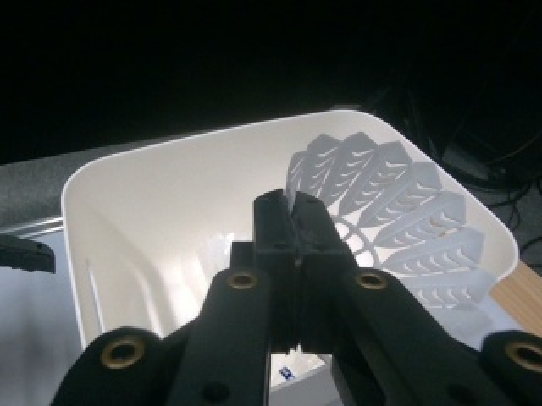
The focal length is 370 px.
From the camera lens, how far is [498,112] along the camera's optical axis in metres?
1.328

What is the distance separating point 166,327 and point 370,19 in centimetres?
136.9

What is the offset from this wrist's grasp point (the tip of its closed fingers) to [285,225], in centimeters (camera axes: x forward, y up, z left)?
(-2.0, 0.1, -0.2)

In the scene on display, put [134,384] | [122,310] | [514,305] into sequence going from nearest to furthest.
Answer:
[134,384]
[122,310]
[514,305]

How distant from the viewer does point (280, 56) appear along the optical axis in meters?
1.291

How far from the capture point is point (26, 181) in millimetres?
1253

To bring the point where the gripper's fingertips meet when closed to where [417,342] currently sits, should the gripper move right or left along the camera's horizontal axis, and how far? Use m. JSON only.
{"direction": "right", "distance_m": 0.020}

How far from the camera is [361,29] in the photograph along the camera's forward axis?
1.367 metres

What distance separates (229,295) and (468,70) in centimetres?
149.9

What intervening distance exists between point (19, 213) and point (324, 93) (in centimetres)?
119.2

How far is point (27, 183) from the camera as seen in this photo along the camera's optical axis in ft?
4.090

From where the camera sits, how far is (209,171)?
305 mm

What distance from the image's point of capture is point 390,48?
1.466m

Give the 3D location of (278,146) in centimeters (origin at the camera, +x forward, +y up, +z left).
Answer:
(32.3, 5.0, -0.6)

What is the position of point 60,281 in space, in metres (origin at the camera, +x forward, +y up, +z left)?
(0.340, -0.076, 0.202)

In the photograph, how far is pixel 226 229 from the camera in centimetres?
36.2

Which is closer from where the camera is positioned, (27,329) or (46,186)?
(27,329)

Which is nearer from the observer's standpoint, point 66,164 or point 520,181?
point 66,164

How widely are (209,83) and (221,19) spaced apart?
207 mm

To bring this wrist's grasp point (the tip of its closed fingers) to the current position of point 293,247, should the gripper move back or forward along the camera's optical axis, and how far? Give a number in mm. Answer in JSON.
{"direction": "back", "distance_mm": 30}

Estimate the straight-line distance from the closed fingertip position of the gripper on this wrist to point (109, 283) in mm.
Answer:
204

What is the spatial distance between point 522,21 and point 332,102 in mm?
650

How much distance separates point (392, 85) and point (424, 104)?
16.1 cm

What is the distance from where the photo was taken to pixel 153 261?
341 millimetres

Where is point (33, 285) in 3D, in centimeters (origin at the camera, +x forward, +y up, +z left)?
(33.4, -7.8, 22.6)

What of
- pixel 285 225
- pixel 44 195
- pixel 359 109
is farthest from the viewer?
pixel 359 109

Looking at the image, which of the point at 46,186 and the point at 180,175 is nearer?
the point at 180,175
